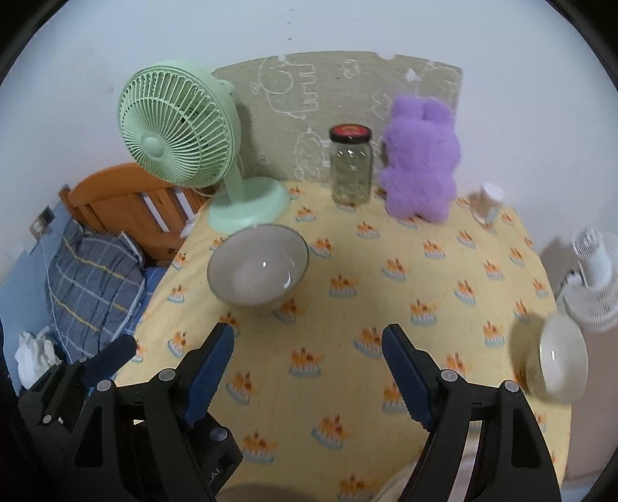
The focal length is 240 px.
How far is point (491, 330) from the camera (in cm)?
24.7
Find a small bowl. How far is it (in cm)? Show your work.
Position in the image: (260, 262)
Endpoints: (207, 278), (308, 253)
Size in pixels = √((308 - 207)² + (278 - 253)²) = 104 px
True size ≈ 12.7 cm
Distance = focal length · true size / size in pixels = 240 · 12.7 / 104 = 29.3 cm
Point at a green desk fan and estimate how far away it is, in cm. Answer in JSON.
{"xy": [179, 122], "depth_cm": 21.0}
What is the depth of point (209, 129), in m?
0.232
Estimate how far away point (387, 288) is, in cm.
31.3
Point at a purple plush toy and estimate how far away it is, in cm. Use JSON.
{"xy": [419, 136], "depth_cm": 30.5}
